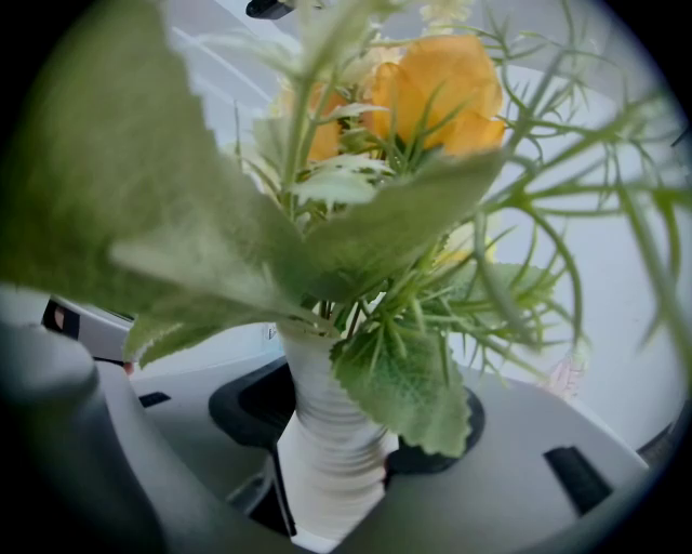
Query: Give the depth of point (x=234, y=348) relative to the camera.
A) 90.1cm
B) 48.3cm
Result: B) 48.3cm
